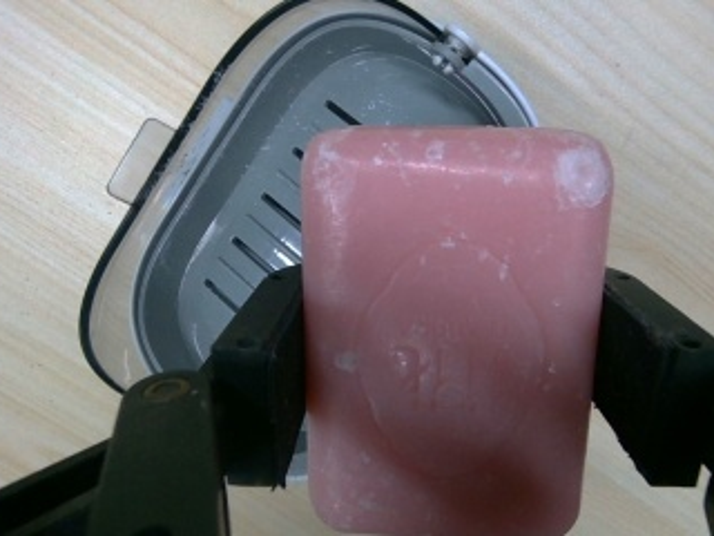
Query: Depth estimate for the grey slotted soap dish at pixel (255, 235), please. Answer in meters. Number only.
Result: 0.148
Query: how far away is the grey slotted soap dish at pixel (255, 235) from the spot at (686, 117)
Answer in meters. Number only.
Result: 0.149
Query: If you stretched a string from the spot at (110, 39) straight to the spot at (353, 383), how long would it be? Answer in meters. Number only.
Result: 0.158
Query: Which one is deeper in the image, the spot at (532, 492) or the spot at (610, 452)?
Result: spot at (610, 452)
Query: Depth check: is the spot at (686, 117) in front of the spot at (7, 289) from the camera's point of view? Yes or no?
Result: Yes
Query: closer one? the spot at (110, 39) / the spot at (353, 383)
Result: spot at (353, 383)
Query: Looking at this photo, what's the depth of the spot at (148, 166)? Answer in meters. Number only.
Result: 0.181
